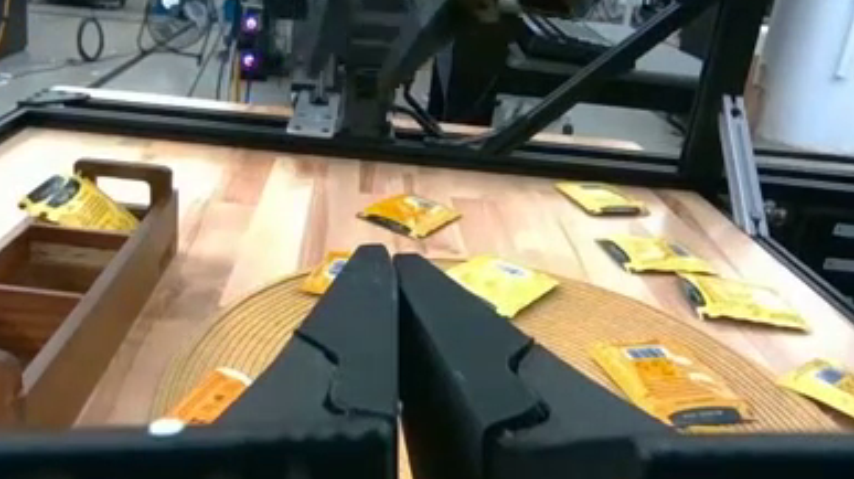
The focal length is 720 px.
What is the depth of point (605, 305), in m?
0.529
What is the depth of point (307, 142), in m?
0.799
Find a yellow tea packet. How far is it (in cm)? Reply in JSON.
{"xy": [722, 296], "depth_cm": 55.8}
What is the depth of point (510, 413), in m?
0.061
